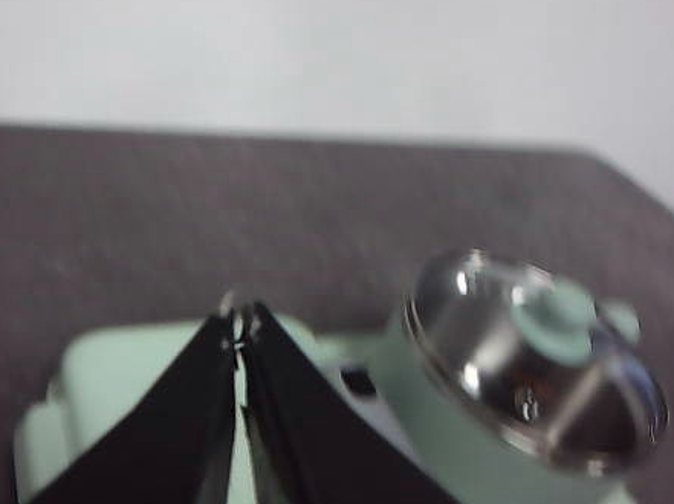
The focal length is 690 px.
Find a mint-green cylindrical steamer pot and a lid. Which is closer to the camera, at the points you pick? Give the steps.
Mint-green cylindrical steamer pot: pixel (509, 426), depth: about 35.5 cm
Lid: pixel (540, 316), depth: about 39.8 cm
Comparison: 35.5 < 39.8
Closer: mint-green cylindrical steamer pot
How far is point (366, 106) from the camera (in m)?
0.906
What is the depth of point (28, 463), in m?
0.345
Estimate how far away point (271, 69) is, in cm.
81.6
